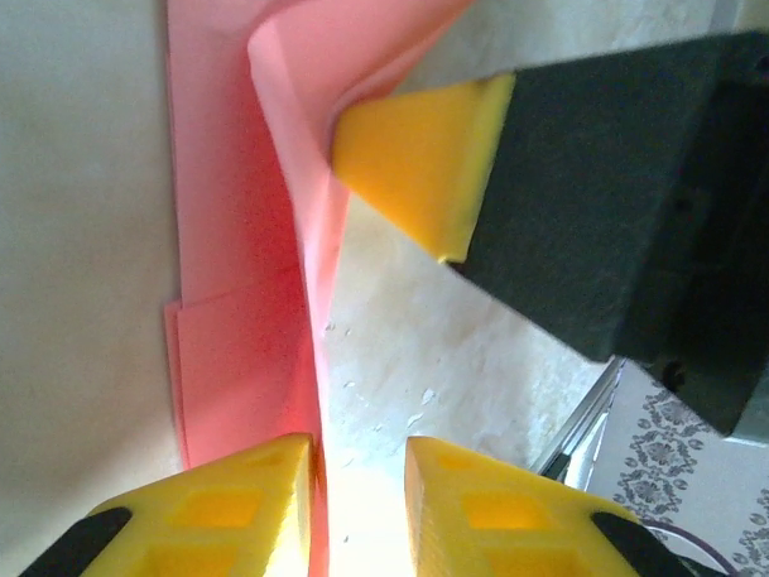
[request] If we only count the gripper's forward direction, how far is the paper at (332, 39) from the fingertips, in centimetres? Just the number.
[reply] 4.5
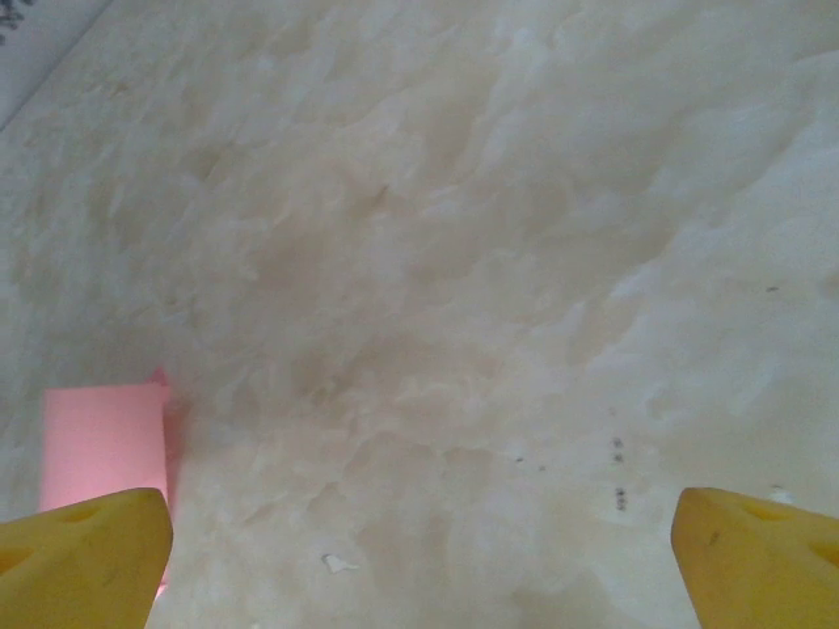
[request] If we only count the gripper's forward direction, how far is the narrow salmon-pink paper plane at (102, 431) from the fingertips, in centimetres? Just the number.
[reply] 13.6
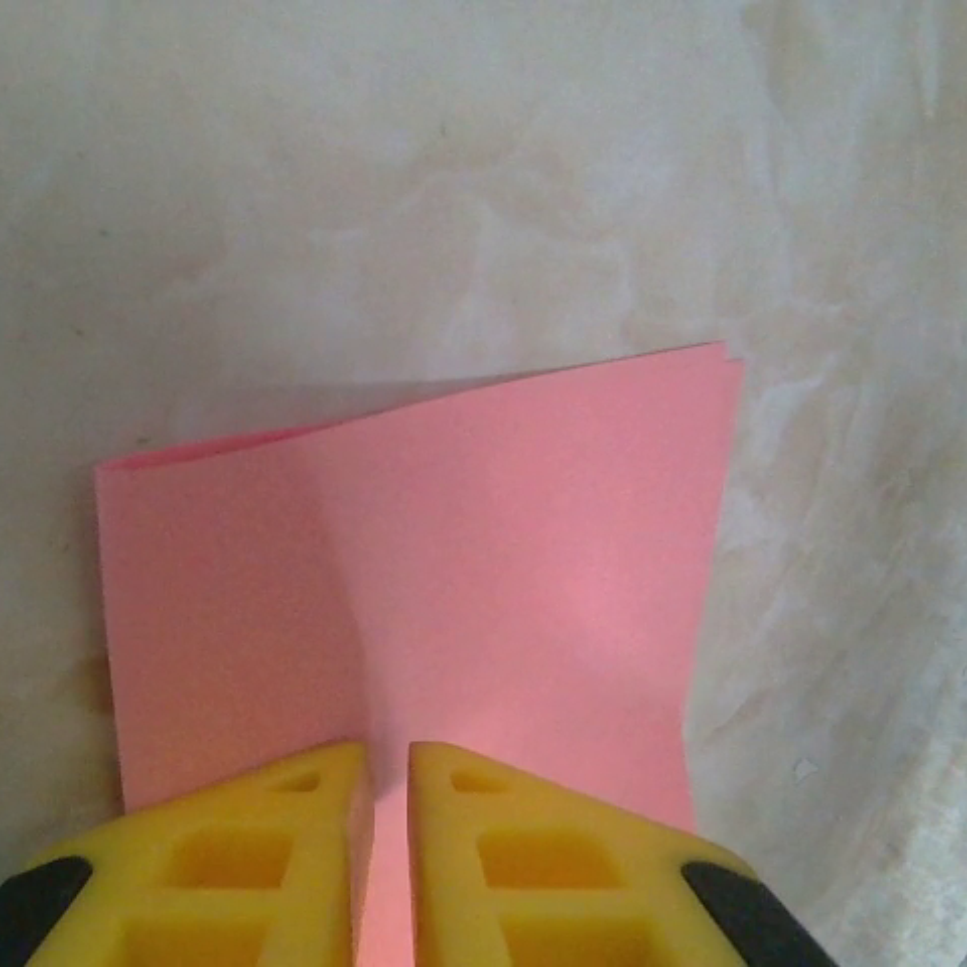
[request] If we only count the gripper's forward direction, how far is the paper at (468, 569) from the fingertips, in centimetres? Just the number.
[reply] 1.2
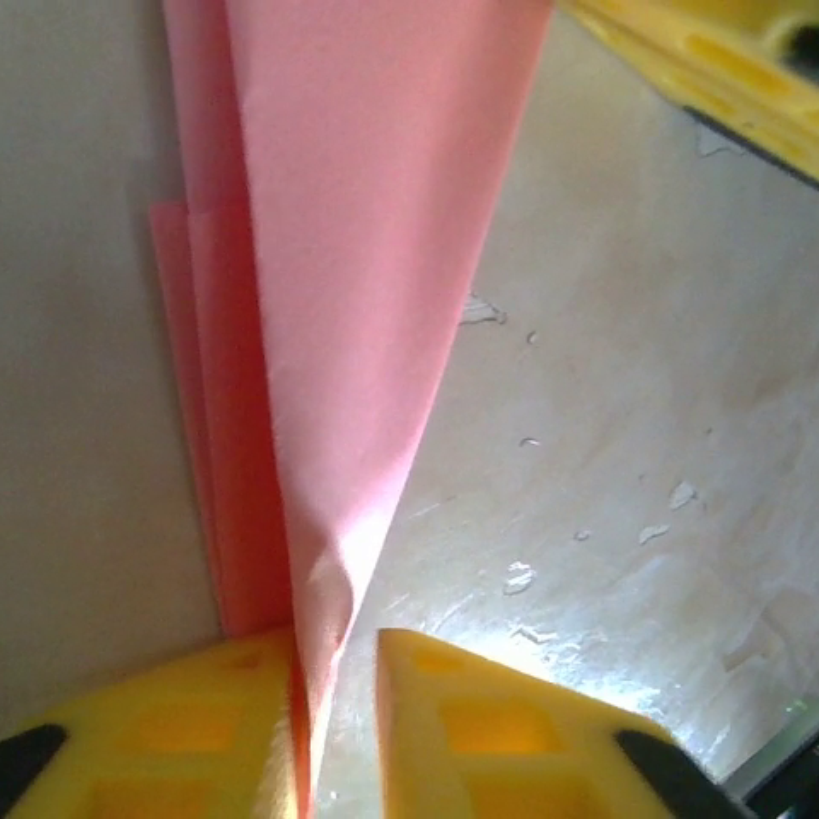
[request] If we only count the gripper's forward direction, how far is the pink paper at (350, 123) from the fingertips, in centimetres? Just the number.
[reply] 0.5
